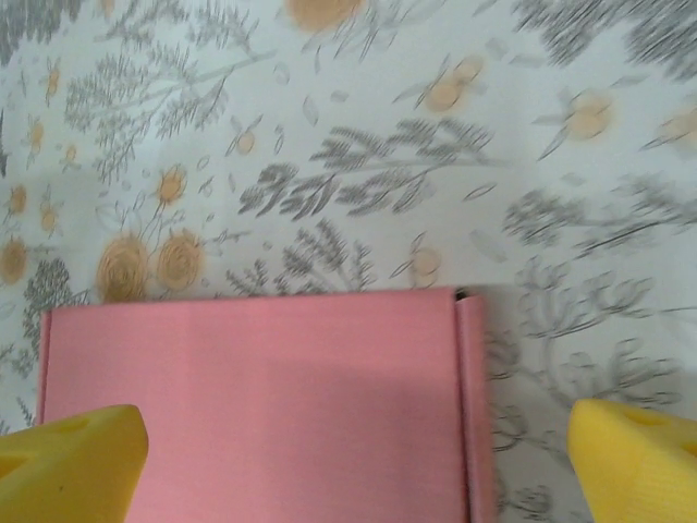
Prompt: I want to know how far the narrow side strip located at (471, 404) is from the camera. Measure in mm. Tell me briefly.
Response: Estimated at 120 mm.

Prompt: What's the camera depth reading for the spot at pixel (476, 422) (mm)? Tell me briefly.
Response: 121 mm, roughly.

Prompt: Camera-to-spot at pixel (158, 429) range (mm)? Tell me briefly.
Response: Approximately 164 mm.

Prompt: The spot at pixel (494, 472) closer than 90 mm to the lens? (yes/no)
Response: no

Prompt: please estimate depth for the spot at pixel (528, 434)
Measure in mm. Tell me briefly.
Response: Around 130 mm.

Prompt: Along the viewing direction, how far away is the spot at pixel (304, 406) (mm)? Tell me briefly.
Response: Maybe 138 mm.

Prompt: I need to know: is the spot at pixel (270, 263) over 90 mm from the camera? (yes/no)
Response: yes

